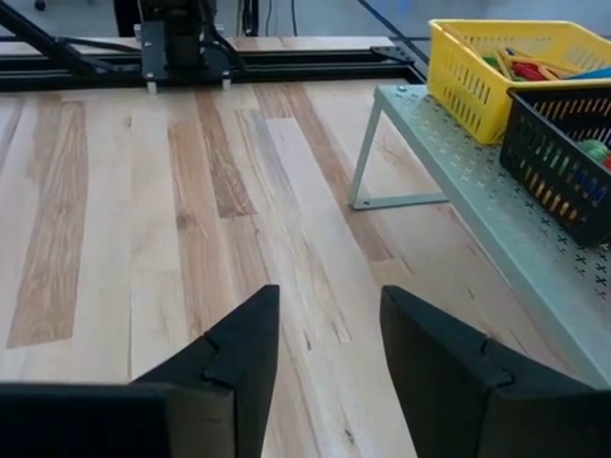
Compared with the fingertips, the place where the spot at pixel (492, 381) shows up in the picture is lower.
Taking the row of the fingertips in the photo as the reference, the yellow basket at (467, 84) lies above it.
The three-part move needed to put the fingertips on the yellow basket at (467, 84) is 12.3 centimeters to the right, 5.0 centimeters up and 23.7 centimeters forward.
